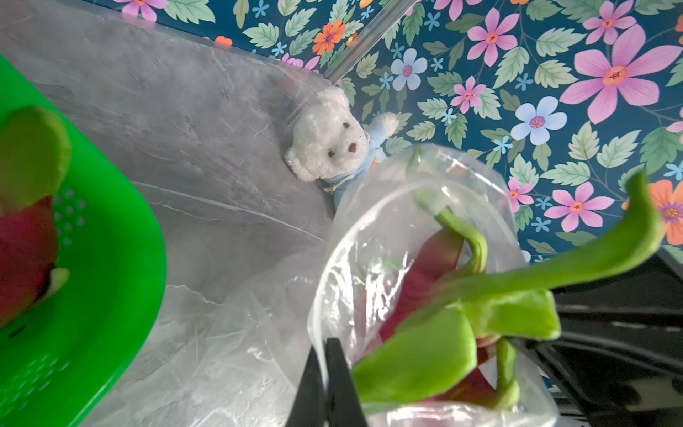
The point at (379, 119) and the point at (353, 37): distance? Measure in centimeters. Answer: About 29.6 cm apart.
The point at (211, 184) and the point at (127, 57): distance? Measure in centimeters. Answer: About 15.8 cm apart.
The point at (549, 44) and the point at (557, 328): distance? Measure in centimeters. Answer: About 62.0 cm apart.
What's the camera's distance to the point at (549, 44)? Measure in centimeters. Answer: It's about 46.6 cm away.
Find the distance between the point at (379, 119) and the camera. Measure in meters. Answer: Around 0.450 m.
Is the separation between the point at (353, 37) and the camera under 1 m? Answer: Yes
